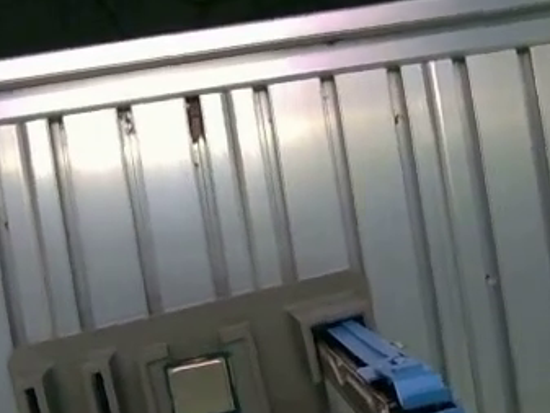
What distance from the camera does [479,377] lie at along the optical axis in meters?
0.393

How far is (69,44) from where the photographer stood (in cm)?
117.0

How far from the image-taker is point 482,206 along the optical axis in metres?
0.397

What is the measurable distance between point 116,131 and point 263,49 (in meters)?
0.098

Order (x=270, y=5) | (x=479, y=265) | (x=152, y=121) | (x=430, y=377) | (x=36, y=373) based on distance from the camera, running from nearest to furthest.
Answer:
(x=430, y=377) → (x=36, y=373) → (x=152, y=121) → (x=479, y=265) → (x=270, y=5)

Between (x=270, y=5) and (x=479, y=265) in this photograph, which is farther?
(x=270, y=5)

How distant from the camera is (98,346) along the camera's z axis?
1.165 feet

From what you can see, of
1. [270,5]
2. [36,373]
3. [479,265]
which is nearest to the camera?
[36,373]

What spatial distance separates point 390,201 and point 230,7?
2.994 ft

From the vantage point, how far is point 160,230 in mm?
369

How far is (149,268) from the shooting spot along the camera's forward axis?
0.370m

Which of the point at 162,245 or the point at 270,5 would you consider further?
the point at 270,5

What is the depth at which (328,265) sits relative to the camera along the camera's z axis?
1.247 ft

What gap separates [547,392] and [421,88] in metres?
0.195

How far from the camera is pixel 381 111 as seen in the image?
1.271 ft

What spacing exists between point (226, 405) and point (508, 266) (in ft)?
0.608

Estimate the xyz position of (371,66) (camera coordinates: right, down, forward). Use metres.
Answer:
(0.056, -0.083, 0.388)

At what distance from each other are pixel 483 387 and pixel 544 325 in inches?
2.04

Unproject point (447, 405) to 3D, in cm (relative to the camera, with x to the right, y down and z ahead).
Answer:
(5.9, 6.8, 22.7)

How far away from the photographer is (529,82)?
1.321 ft

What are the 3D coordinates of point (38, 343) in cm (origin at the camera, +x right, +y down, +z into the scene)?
(-13.3, 7.7, 35.2)

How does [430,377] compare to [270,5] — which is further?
[270,5]

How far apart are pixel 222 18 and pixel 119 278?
927 millimetres
